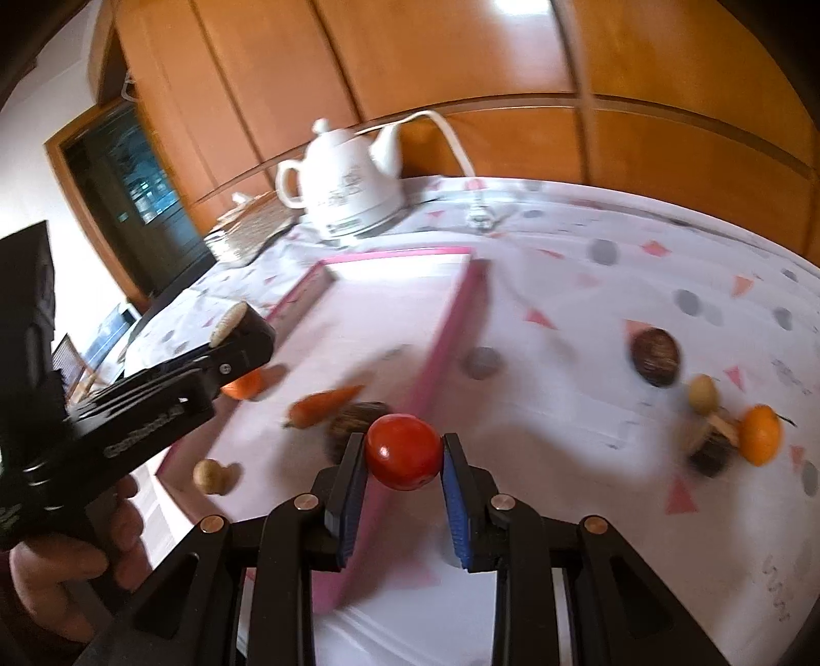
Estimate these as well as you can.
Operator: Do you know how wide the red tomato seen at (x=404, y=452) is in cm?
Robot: 2.8 cm
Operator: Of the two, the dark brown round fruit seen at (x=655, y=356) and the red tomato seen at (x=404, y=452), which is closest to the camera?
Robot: the red tomato
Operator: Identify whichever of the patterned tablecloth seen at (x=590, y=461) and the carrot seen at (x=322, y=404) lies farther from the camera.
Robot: the carrot
